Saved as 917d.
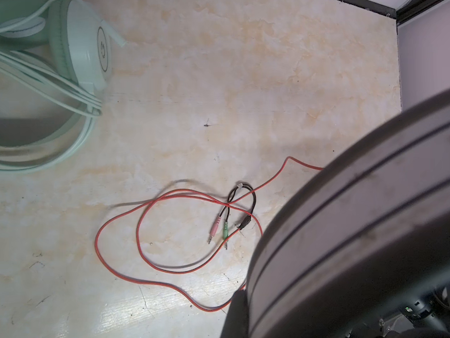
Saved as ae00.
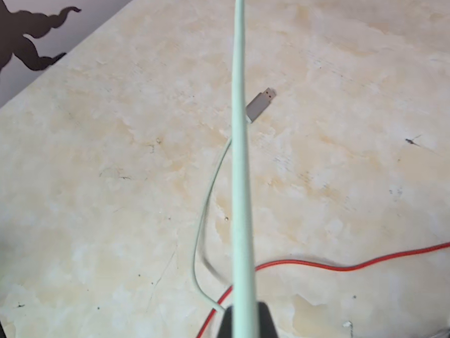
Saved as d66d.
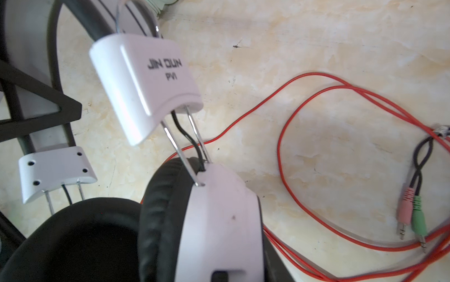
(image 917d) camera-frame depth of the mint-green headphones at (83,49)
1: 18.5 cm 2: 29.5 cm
2
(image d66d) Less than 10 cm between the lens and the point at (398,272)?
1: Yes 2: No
2
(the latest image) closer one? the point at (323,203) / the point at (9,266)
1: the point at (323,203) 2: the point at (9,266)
2
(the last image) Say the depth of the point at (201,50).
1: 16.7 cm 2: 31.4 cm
2
